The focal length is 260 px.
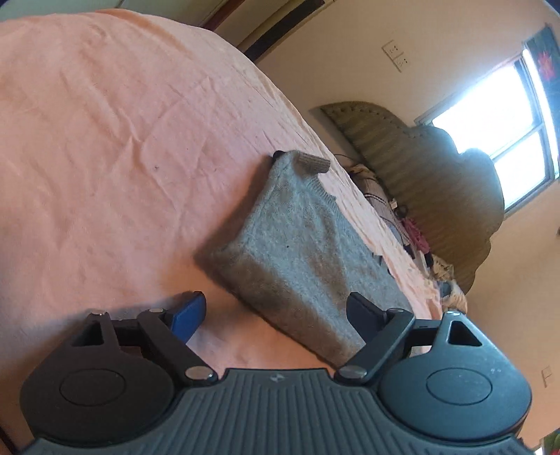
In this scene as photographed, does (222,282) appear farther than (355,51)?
No

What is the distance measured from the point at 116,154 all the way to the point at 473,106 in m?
1.740

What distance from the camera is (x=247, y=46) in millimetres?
922

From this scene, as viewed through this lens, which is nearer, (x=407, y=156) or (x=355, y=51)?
(x=355, y=51)

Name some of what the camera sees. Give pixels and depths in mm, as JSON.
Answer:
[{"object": "grey knitted garment", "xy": [297, 240], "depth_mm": 236}]

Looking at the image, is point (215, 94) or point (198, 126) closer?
point (198, 126)

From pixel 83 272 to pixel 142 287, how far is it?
0.034 meters

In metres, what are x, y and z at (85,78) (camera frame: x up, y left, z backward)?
(0.126, 0.156, -0.141)

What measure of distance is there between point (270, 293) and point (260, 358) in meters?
0.046

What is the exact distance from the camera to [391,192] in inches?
57.44

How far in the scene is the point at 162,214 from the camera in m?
0.156

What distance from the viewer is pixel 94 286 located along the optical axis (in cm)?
10.0

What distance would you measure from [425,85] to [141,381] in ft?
5.182

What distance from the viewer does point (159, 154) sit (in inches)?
6.99

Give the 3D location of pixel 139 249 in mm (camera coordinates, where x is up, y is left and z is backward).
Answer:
(-9, 76, -131)

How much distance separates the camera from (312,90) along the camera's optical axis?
1.190m

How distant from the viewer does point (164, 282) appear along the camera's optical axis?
0.442 ft

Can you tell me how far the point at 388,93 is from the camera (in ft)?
3.771
